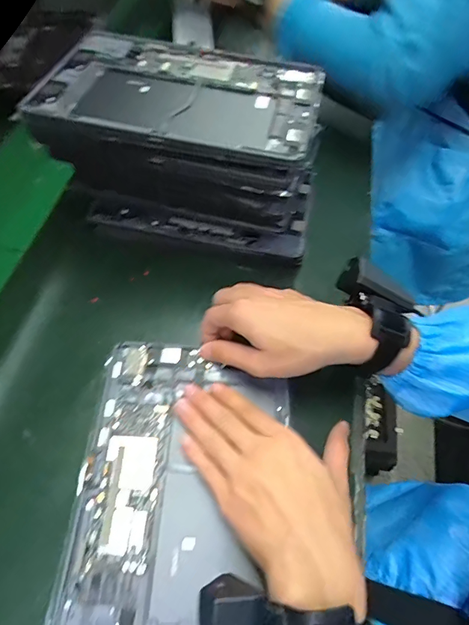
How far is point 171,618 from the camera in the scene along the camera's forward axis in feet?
0.924

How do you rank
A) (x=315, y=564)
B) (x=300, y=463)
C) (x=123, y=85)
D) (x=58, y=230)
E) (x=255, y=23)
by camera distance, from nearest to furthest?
(x=315, y=564)
(x=300, y=463)
(x=123, y=85)
(x=58, y=230)
(x=255, y=23)

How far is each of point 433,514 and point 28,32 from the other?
922 millimetres

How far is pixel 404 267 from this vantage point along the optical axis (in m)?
0.752

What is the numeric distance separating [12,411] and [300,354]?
0.255 metres

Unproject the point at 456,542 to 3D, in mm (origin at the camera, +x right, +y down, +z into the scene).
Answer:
(208, 216, 375)

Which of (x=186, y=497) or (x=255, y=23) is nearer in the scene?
(x=186, y=497)

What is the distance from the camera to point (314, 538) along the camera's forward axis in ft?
0.831

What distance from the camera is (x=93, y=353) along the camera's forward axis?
0.399 metres

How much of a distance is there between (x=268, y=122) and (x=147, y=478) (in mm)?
331

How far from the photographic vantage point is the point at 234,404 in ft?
1.156

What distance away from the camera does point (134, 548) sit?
301 millimetres

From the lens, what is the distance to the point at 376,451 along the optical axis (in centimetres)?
85.2

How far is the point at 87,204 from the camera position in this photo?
0.460 metres

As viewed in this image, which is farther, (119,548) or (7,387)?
(7,387)

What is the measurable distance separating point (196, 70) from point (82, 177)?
17.3 cm

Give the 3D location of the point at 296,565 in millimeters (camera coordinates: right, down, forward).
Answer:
(38, 156, 246)

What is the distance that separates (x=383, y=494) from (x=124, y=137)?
49.6 cm

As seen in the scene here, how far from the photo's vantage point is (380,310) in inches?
13.06

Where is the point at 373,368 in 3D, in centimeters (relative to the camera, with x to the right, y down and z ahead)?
(12.2, 4.9, 35.2)

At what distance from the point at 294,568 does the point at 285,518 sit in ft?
0.093

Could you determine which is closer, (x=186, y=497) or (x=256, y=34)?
(x=186, y=497)

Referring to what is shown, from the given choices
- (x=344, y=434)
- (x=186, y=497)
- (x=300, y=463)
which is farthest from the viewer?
(x=344, y=434)
